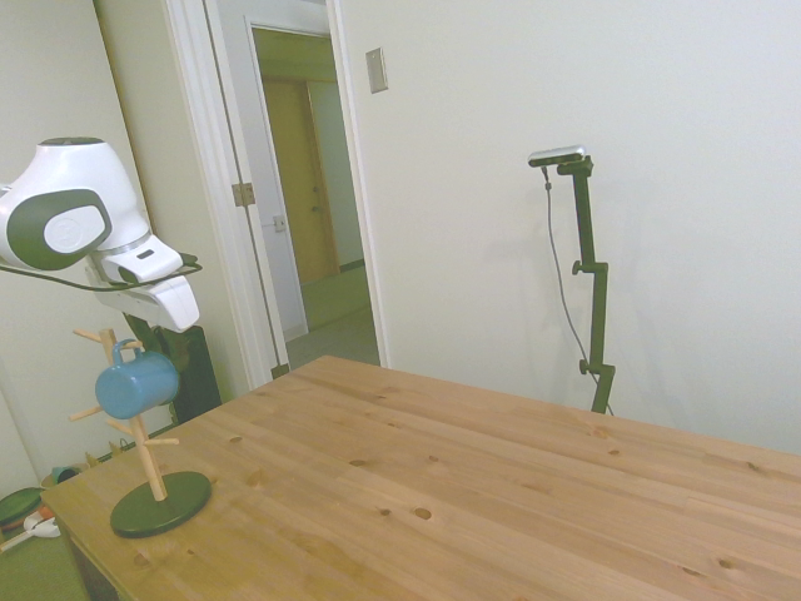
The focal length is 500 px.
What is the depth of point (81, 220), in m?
0.561
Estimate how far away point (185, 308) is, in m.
0.671
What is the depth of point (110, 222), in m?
0.598
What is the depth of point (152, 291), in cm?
63.9
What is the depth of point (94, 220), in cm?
57.5
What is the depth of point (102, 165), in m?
0.593
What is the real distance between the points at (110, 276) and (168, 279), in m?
0.072
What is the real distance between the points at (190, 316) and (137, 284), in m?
0.078
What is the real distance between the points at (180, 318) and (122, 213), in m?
0.151
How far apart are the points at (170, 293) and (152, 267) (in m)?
0.041
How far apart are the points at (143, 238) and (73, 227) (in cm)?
10.7
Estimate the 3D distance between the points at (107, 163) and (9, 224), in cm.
13.1
